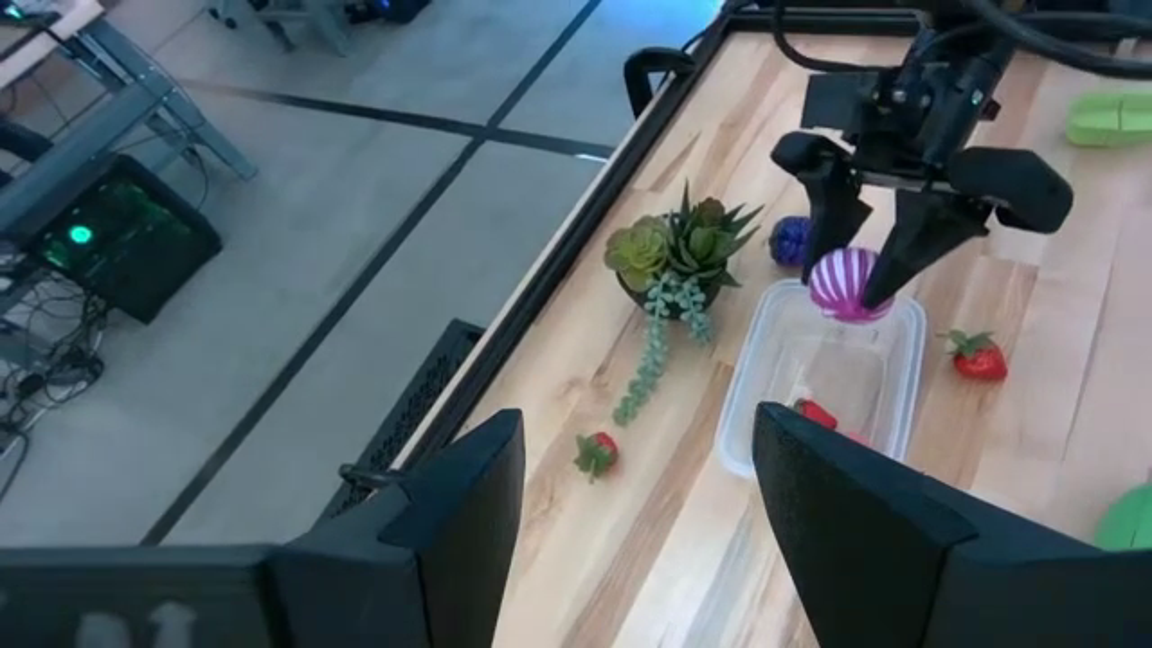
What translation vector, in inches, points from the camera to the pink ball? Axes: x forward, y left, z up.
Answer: [15.1, -6.6, 1.3]
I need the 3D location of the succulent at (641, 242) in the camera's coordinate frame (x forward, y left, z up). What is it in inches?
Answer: [20.3, -2.1, 3.1]
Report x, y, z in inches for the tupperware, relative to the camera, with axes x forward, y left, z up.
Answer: [18.9, -8.6, -1.2]
